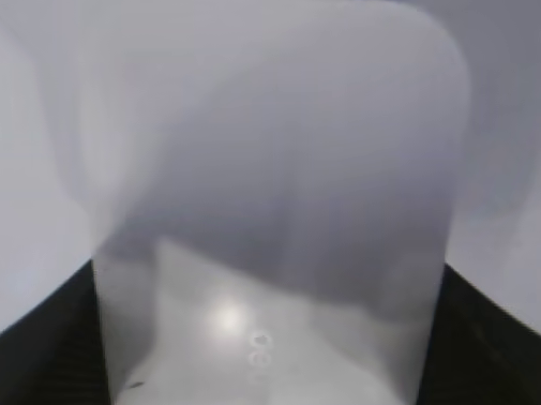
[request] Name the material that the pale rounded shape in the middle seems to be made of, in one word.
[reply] Plastic
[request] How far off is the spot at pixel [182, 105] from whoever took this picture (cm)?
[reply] 8.4 cm
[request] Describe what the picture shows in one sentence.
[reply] A very blurry close-up of a pale, rounded, translucent-looking shape in front of a light grey surface, with dark areas in the two lower corners.
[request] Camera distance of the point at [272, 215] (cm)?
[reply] 9.2 cm
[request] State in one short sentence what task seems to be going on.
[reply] The view is too close and blurry to tell what task is going on.
